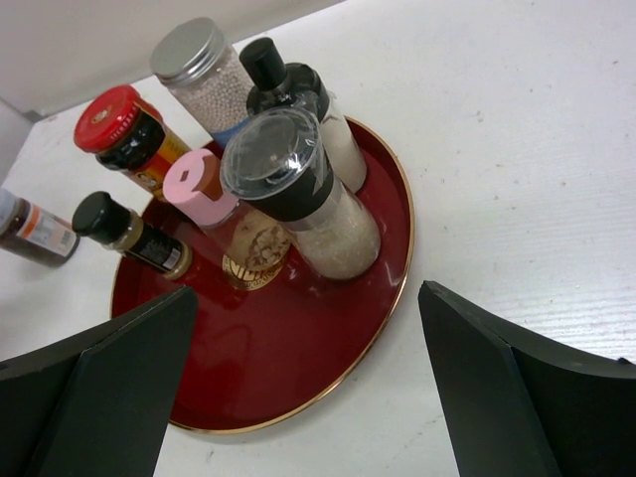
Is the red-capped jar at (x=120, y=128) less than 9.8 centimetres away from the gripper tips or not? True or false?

False

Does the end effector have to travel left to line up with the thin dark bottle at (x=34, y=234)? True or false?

True

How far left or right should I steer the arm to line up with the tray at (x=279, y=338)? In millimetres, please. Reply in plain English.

The TCP must translate sideways to align with the tray at (x=279, y=338), by 26 millimetres left.

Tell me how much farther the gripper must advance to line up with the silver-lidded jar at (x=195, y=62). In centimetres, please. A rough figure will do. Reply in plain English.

The approach depth from the fingertips to the silver-lidded jar at (x=195, y=62) is about 18 centimetres.

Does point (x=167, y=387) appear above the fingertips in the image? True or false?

False.

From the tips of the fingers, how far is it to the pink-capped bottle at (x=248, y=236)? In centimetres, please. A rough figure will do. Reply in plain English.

The separation between the fingertips and the pink-capped bottle at (x=248, y=236) measures 17 centimetres.

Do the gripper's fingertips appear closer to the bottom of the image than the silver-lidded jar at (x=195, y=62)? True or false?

True.

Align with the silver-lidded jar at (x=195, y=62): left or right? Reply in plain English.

Measured against the claw, the silver-lidded jar at (x=195, y=62) lies left.

